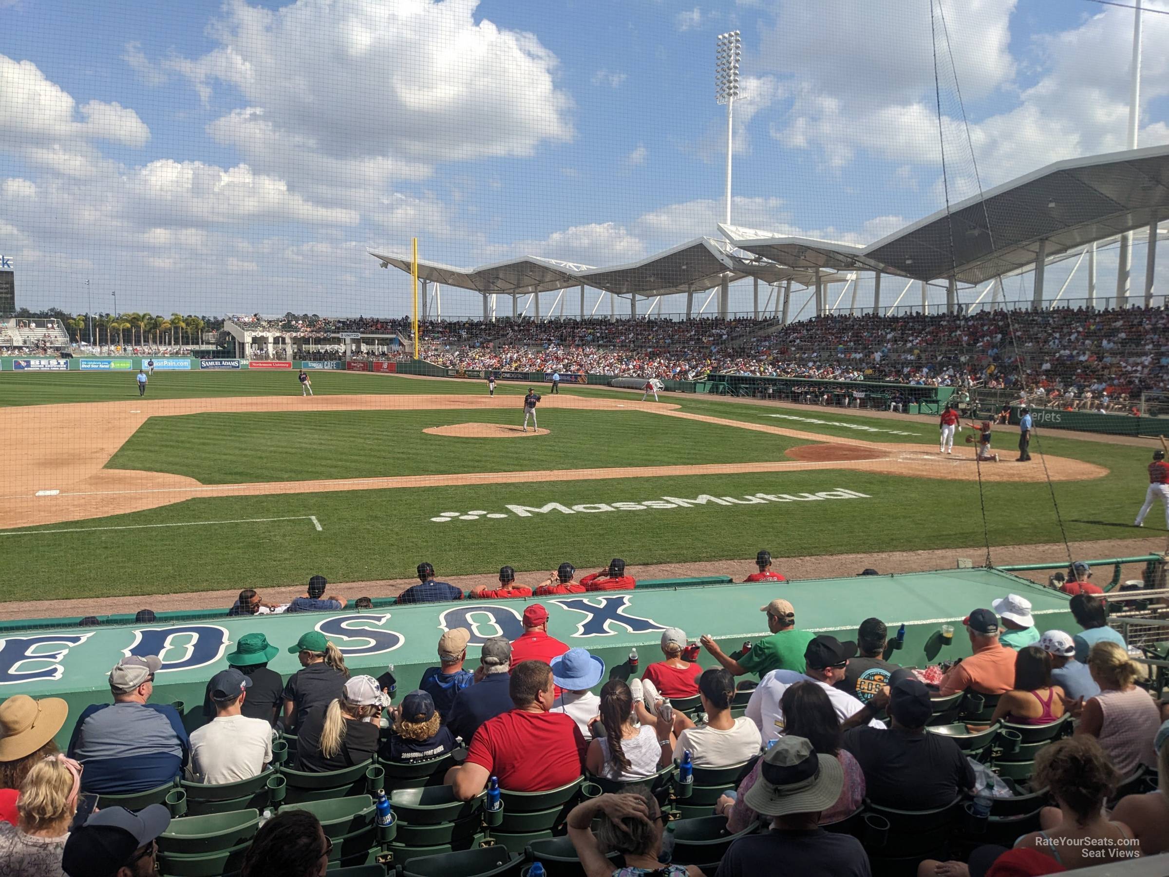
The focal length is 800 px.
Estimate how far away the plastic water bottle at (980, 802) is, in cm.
350.0
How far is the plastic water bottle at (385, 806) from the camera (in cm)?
362.5
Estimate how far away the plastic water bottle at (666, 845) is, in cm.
307.4
